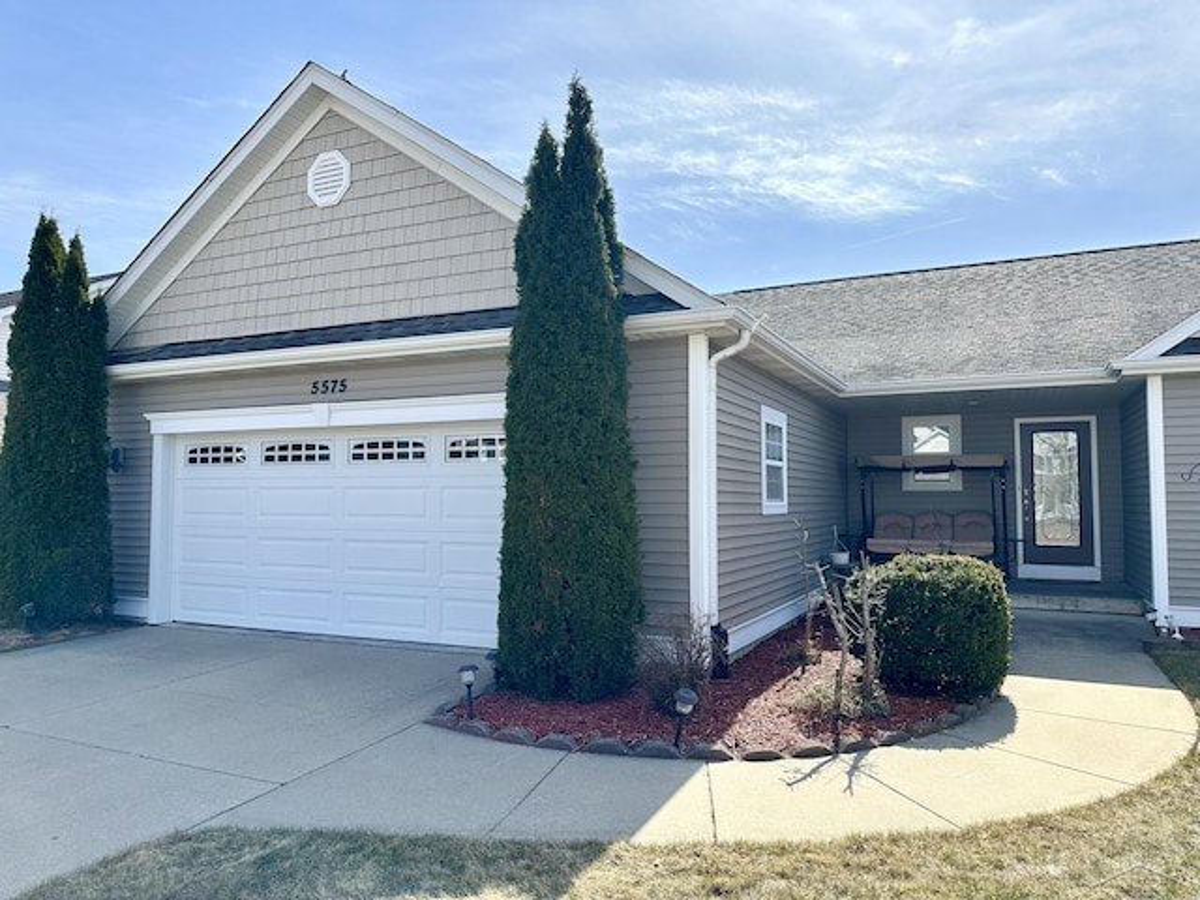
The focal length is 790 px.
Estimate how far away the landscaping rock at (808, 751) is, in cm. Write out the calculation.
Endpoints: (790, 752), (832, 750)
True size ≈ 25.8 cm
Apparent size = sqrt((832 - 790)^2 + (752 - 750)^2) = 42 px
Depth = focal length * true size / apparent size = 790 * 25.8 / 42 = 485.3 cm
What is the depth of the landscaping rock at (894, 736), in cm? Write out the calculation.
Endpoints: (876, 742), (912, 736)
True size ≈ 23.0 cm
Apparent size = sqrt((912 - 876)^2 + (742 - 736)^2) = 36 px
Depth = focal length * true size / apparent size = 790 * 23.0 / 36 = 504.7 cm
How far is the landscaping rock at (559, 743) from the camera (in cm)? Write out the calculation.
Endpoints: (537, 739), (577, 745)
True size ≈ 25.9 cm
Apparent size = sqrt((577 - 537)^2 + (745 - 739)^2) = 40 px
Depth = focal length * true size / apparent size = 790 * 25.9 / 40 = 511.5 cm
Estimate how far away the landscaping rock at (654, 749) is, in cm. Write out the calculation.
Endpoints: (634, 750), (680, 753)
True size ≈ 28.4 cm
Apparent size = sqrt((680 - 634)^2 + (753 - 750)^2) = 46 px
Depth = focal length * true size / apparent size = 790 * 28.4 / 46 = 487.7 cm
